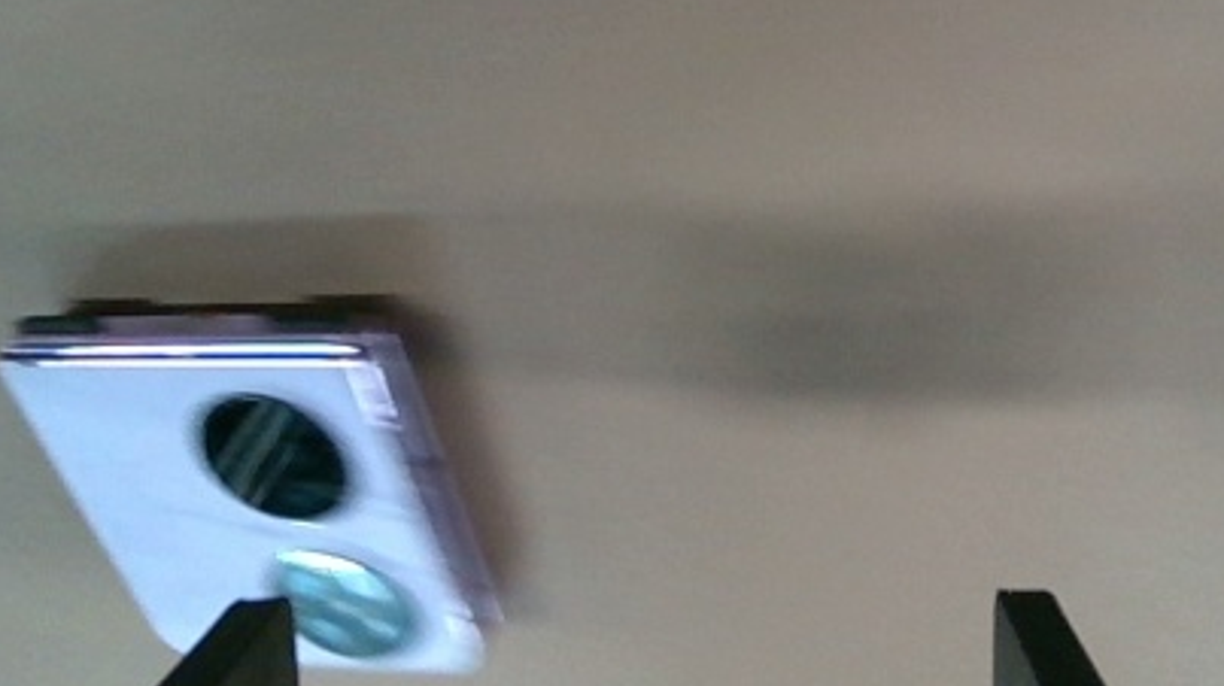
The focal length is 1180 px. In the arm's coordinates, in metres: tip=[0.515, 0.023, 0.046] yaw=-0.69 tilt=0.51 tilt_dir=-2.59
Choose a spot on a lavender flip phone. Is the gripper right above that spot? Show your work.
Lavender flip phone: pixel (247, 478)
Going straight down, the gripper lands at: (719, 365)
Offset right in the image: about -0.089 m
Offset up in the image: about -0.028 m
Image right, in the arm's axes = (cos(yaw), sin(yaw)) = (cos(-0.69), sin(-0.69)) = (0.771, -0.637)
Image up, in the arm's axes = (-sin(yaw), cos(yaw)) = (0.637, 0.771)
Move = offset right * image right + offset up * image up = -0.089 * (0.771, -0.637) + (-0.028) * (0.637, 0.771) = (-0.086, 0.035) m
New position = tip + move = (0.515, 0.023) + (-0.086, 0.035) = (0.429, 0.058) m
Length of the move = sqrt((-0.086)^2 + 0.035^2) = 0.093 m
Lined up (within 0.02 m)? 0.093 >= 0.02, so no
